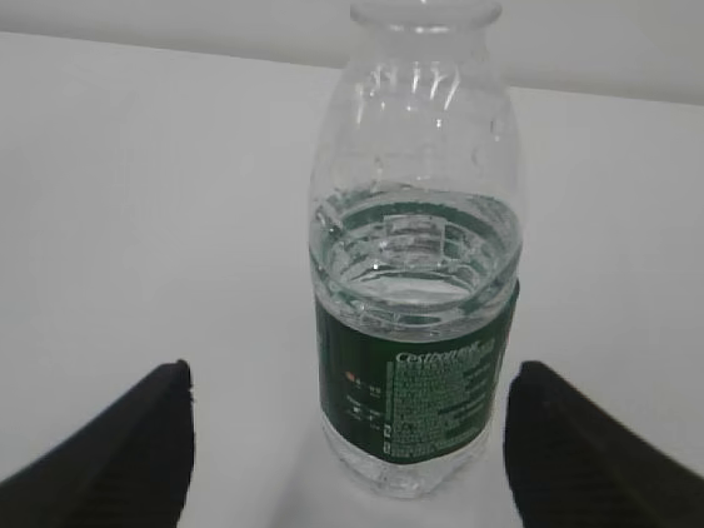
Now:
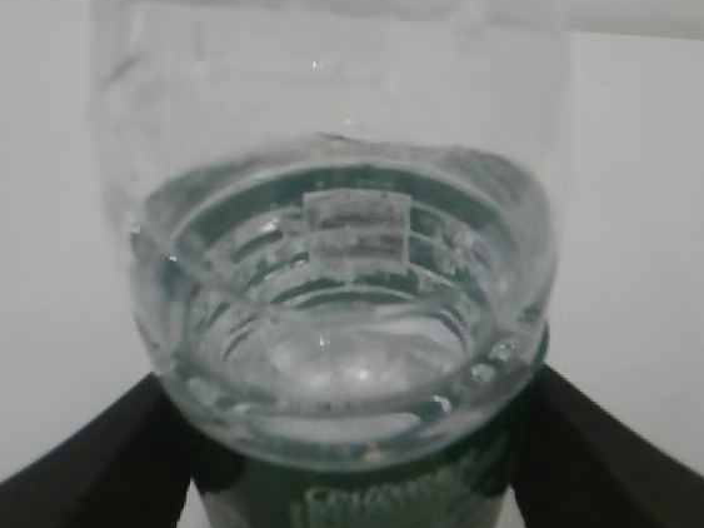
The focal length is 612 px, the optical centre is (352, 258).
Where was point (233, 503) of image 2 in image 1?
[352, 373]
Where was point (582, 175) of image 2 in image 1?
[568, 207]
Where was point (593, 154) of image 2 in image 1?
[578, 191]
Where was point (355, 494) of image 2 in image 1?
[420, 357]
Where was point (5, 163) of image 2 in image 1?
[134, 185]
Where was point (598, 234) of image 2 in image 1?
[576, 250]
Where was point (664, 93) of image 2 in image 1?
[639, 144]
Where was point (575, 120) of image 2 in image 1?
[567, 164]
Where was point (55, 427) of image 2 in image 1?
[201, 364]
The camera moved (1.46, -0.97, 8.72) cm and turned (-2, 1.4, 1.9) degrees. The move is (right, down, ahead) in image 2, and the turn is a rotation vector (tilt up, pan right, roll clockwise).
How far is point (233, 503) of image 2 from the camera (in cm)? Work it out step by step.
Same point in image 1: (352, 373)
Lens distortion: small
Without the rotation = (352, 373) rotated by (2, -1.4, -1.9) degrees = (341, 351)
Shift in y = 351 − 503 = -152 px
Pixels from centre = 351 − 258 = 93 px
Depth = (focal length × move down − pixels from centre × move ahead) ÷ shift = (612 × (-0.97) − 93 × 8.72) ÷ (-152) = (-593.64 − 810.96) ÷ (-152) = -1404.6 ÷ (-152) = 9.2 cm
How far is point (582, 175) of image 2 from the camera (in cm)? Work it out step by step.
Same point in image 1: (568, 207)
Lens distortion: small
Without the rotation = (568, 207) rotated by (2, -1.4, -1.9) degrees = (550, 179)
Shift in x = 550 − 582 = -32 px
Pixels from centre = 550 − 352 = 198 px
Depth = (focal length × move right − pixels from centre × move ahead) ÷ shift = (612 × 1.46 − 198 × 8.72) ÷ (-32) = (893.52 − 1726.56) ÷ (-32) = -833.04 ÷ (-32) = 26.0 cm
